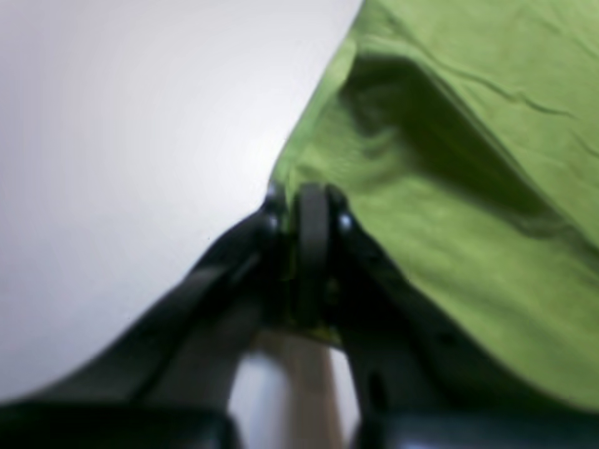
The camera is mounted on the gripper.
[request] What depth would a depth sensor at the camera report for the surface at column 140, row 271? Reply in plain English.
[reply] In camera coordinates, the surface at column 140, row 271 has a depth of 0.115 m.
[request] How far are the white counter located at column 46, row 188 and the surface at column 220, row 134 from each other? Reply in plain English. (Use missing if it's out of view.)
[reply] The actual distance between the white counter located at column 46, row 188 and the surface at column 220, row 134 is close to 0.064 m.
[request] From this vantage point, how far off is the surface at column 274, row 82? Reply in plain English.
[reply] Relative to the camera, the surface at column 274, row 82 sits at a depth of 0.144 m.
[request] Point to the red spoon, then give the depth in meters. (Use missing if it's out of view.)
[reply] missing
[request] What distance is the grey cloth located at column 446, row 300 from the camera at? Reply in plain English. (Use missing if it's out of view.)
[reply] missing
